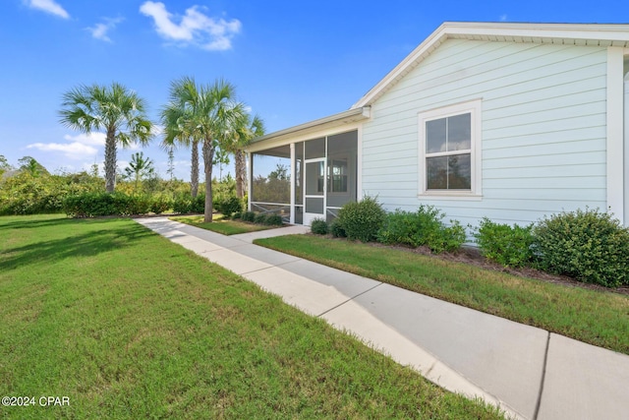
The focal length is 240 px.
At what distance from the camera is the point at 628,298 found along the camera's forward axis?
9.81 ft

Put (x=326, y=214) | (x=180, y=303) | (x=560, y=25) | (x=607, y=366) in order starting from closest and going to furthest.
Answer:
(x=607, y=366), (x=180, y=303), (x=560, y=25), (x=326, y=214)

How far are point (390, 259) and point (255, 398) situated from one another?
3582 mm

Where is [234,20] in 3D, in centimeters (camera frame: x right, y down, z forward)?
(-271, -641, 825)

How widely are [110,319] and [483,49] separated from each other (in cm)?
778

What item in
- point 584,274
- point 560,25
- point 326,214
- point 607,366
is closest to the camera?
point 607,366

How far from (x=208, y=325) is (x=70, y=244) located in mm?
6355

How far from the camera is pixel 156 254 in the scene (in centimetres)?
514

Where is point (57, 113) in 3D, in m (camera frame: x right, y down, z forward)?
(-12.48, -4.68, 11.86)

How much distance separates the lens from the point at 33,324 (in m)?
2.52

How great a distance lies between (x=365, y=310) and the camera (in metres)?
2.79

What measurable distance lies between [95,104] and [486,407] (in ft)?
57.7

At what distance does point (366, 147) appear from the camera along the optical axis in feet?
23.6

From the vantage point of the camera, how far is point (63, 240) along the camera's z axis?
6.69 meters

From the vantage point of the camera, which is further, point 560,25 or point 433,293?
point 560,25

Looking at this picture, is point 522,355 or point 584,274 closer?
point 522,355

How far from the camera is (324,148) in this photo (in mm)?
8469

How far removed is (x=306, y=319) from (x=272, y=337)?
43 cm

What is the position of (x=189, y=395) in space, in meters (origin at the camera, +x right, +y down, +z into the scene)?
(-0.82, 1.21, 1.60)

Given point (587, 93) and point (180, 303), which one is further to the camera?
point (587, 93)

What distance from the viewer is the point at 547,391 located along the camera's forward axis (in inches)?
64.4

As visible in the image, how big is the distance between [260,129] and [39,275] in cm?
1098

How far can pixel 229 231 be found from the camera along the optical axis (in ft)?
25.8
